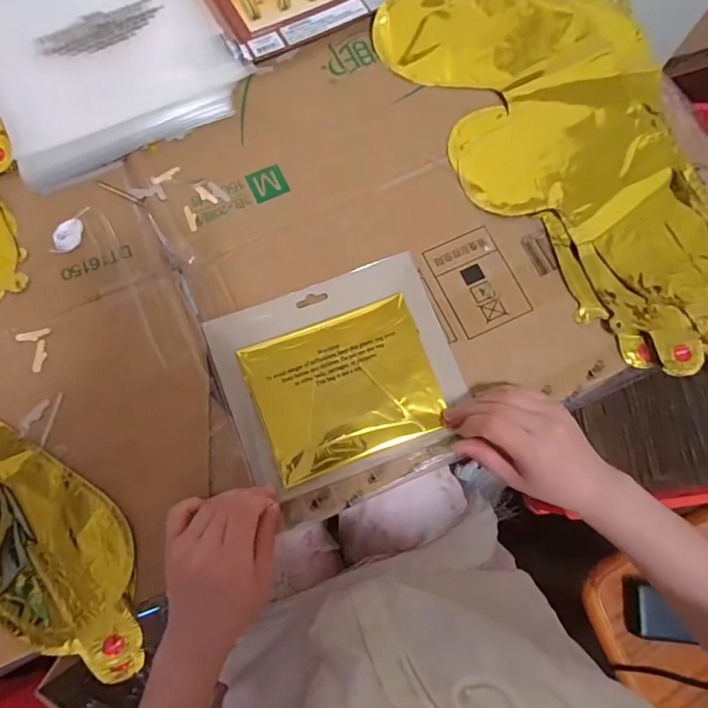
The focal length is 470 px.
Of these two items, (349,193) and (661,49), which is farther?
(661,49)

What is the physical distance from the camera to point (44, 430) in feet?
1.240

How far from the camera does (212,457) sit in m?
0.381

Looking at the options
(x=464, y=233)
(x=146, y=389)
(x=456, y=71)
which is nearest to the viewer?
(x=146, y=389)

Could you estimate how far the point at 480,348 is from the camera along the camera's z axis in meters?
0.417

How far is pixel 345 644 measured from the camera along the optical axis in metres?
0.398

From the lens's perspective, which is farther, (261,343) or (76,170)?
(76,170)

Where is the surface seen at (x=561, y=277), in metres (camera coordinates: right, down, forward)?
(0.186, -0.068, 0.435)

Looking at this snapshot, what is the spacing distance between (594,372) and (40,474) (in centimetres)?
46.8

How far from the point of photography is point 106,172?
1.486 ft

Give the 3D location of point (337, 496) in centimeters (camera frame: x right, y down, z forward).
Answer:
(-1.4, 11.7, 38.3)

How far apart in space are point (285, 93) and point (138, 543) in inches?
17.23

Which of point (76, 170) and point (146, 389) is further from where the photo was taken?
point (76, 170)

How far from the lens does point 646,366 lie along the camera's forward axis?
0.416 m

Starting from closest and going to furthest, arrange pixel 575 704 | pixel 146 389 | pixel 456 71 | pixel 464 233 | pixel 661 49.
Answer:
1. pixel 575 704
2. pixel 146 389
3. pixel 464 233
4. pixel 456 71
5. pixel 661 49

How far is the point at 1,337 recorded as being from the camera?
395 mm

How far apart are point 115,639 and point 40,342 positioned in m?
0.248

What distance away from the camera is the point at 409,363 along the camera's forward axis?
405 mm

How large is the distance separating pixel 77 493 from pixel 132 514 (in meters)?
0.048

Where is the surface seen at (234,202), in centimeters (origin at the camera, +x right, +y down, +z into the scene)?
(-11.2, -14.1, 44.2)

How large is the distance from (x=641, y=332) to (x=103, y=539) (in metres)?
0.478

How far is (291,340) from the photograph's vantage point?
1.312 feet

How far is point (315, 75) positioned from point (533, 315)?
322 millimetres
